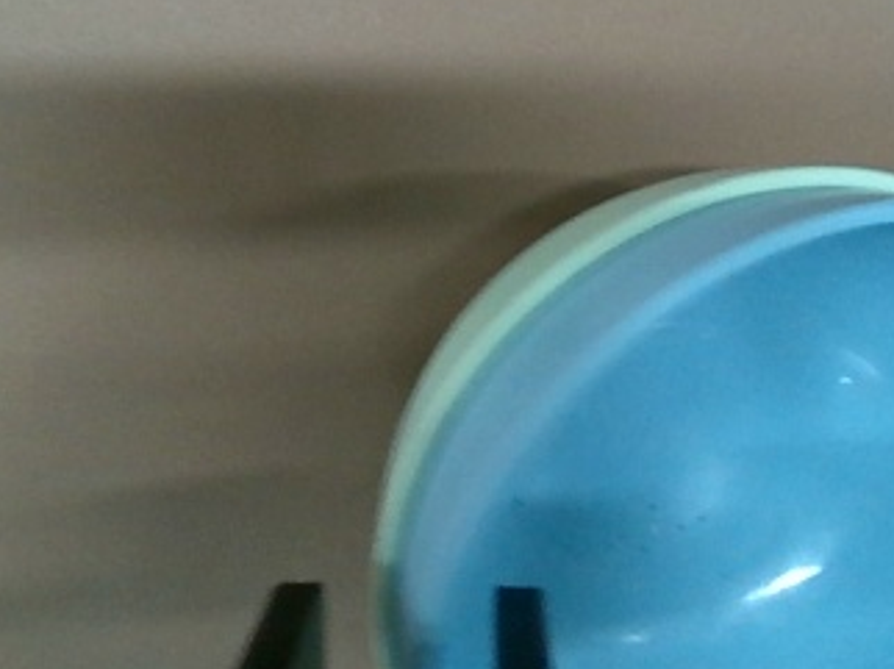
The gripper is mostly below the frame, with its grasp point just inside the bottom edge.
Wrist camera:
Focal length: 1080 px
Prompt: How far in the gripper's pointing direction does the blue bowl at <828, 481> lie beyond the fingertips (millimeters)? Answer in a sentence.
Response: The gripper's remaining advance to be level with the blue bowl at <828, 481> is 53 mm.

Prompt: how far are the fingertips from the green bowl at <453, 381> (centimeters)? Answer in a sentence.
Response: The separation between the fingertips and the green bowl at <453, 381> measures 4.2 cm.

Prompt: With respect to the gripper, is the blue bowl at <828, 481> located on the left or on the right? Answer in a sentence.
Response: Horizontally, the blue bowl at <828, 481> is offset from the gripper to the right.

